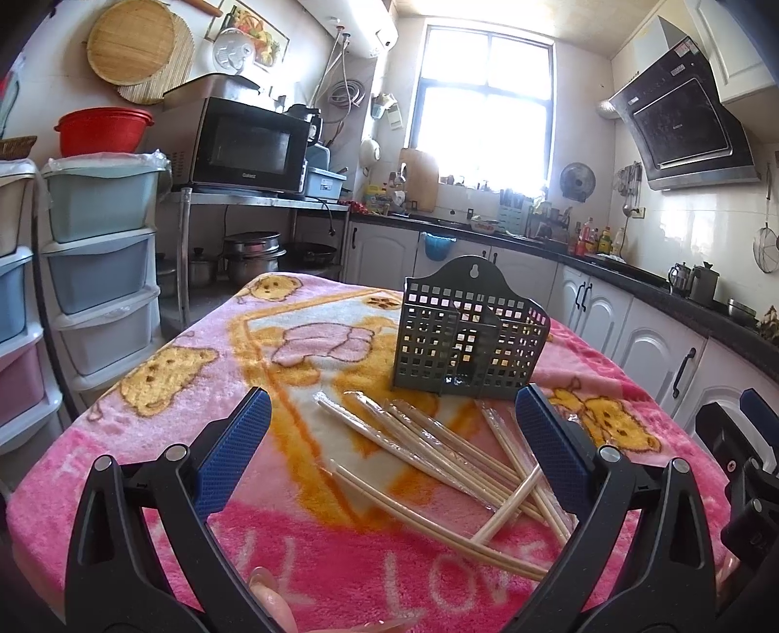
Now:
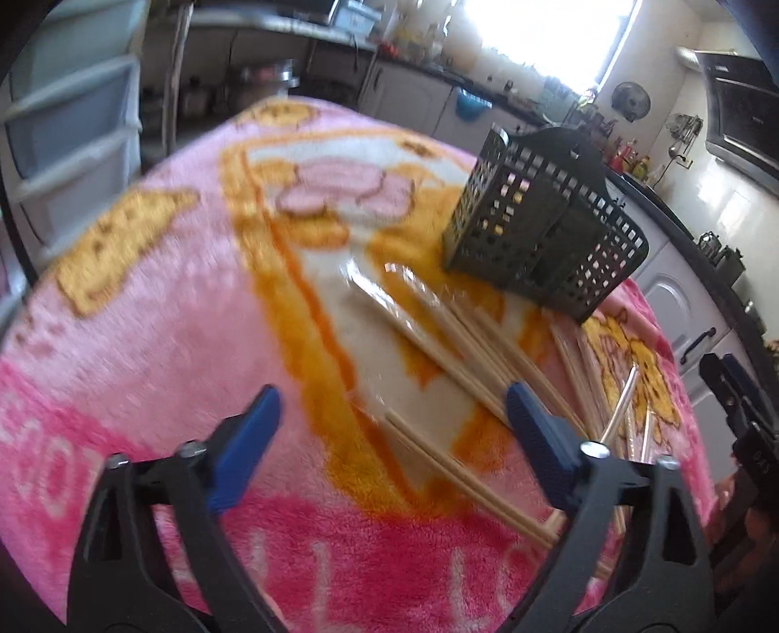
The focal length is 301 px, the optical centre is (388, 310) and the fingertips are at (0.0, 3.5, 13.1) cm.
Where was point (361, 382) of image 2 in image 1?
[324, 455]
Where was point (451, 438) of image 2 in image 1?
[386, 484]
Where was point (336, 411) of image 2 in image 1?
[307, 470]
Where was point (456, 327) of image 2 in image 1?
[393, 422]
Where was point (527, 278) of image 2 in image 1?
[457, 381]
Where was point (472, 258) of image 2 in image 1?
[407, 377]
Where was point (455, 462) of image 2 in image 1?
[390, 498]
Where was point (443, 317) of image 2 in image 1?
[384, 418]
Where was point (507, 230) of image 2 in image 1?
[427, 350]
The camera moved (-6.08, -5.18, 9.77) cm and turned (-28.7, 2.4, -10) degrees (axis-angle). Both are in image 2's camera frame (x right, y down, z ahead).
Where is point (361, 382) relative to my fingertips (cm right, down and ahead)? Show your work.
Same point in image 1: (324, 455)
Lens distortion: too large to triangulate
Estimated depth ~ 16.0 cm
Right of the camera = (x - centre x) * depth / focal length = (361 - 388) * 16.0 / 301 = -1.4 cm
Down from the camera = (y - centre y) * depth / focal length = (382 - 310) * 16.0 / 301 = 3.8 cm
Offset = (right, down, depth) - fingertips = (-1.4, 3.8, 16.0) - (0.0, 3.5, 13.1) = (-1.4, 0.3, 2.9) cm
Would the fingertips close on that exact spot? no
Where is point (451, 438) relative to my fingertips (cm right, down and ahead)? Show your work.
Same point in image 1: (386, 484)
Lens distortion: too large to triangulate
Estimated depth ~ 15.2 cm
Right of the camera ~ 3.5 cm
Down from the camera ~ 7.0 cm
Offset = (right, down, depth) - fingertips = (3.5, 7.0, 15.2) - (0.0, 3.5, 13.1) = (3.5, 3.5, 2.1) cm
Would the fingertips close on that exact spot? no
